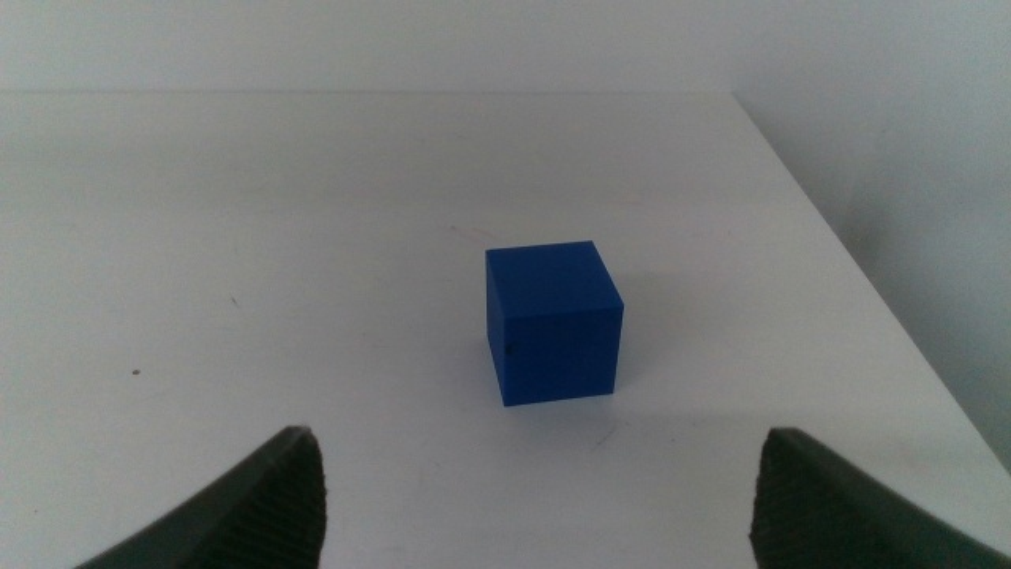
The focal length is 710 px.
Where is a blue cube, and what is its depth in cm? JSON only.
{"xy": [556, 307], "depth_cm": 28.7}
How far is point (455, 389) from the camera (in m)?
0.321
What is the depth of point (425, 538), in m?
0.257
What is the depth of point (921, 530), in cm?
8.3
